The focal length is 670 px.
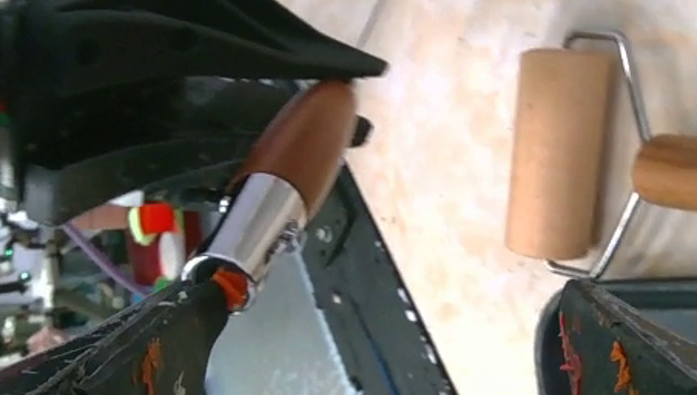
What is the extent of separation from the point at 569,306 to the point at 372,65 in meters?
0.131

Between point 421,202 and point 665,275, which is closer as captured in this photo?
point 665,275

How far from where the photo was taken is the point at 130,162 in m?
0.215

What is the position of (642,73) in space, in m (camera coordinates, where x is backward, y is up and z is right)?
(-0.287, 0.055, 0.131)

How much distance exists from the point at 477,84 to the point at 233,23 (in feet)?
0.637

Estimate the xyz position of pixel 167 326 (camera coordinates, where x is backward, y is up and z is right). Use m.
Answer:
(-0.123, -0.023, -0.032)

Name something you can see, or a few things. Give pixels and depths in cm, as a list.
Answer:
- wooden rolling pin (557, 151): 29.3 cm

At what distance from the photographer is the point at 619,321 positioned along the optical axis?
11.1 centimetres

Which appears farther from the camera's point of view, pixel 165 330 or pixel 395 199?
pixel 395 199

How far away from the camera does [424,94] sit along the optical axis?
441 millimetres

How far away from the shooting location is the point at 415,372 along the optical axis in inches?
18.27

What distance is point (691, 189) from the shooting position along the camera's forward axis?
23.4 centimetres

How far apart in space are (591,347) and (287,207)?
0.096 meters

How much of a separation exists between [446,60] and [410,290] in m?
0.161

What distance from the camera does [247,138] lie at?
237mm

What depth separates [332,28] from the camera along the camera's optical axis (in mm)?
558

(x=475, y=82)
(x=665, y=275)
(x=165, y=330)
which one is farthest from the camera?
(x=475, y=82)

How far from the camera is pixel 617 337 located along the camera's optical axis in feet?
0.352
